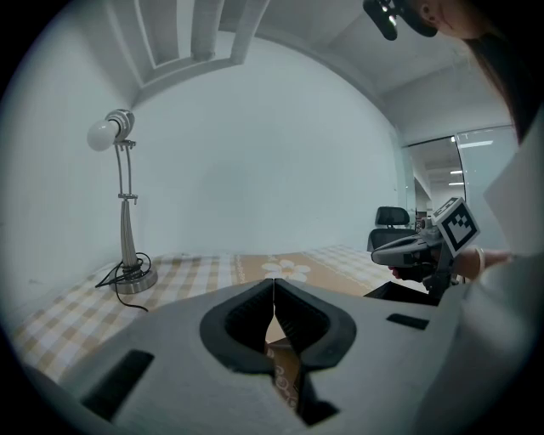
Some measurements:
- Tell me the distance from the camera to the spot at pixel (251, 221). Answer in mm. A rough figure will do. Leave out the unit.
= 555
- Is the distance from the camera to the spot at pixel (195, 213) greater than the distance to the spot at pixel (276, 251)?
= no
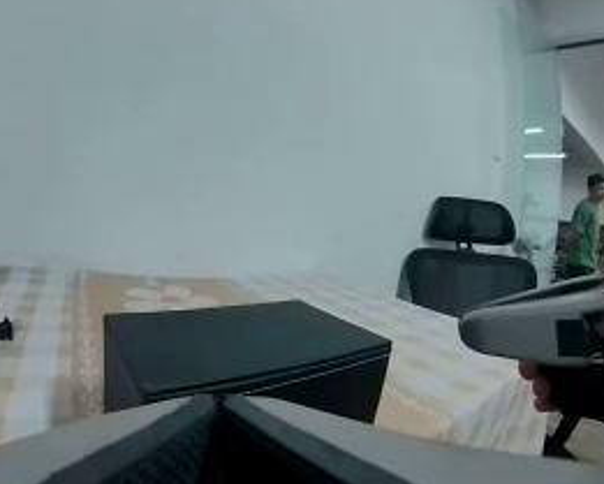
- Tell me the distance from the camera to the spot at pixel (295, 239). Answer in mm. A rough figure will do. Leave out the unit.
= 965
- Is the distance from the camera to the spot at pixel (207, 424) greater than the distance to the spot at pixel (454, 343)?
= no
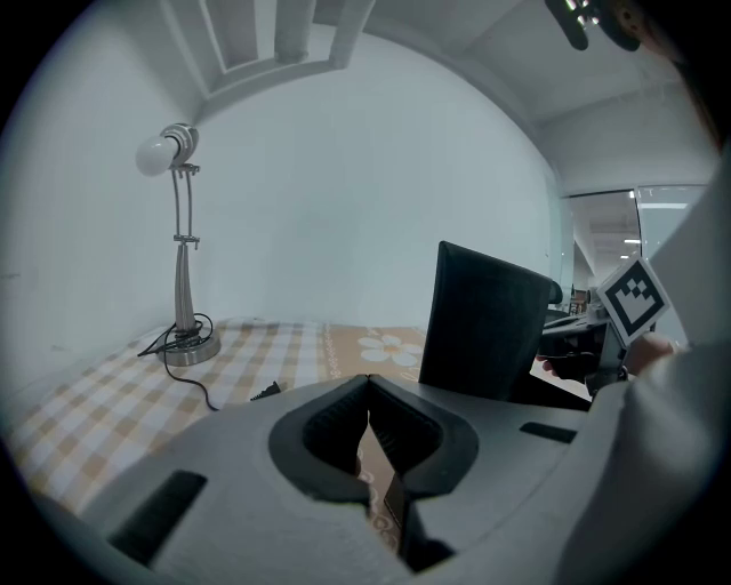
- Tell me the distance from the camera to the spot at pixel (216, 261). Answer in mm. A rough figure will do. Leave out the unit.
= 426
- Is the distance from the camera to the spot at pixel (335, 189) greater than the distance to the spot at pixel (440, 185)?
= no
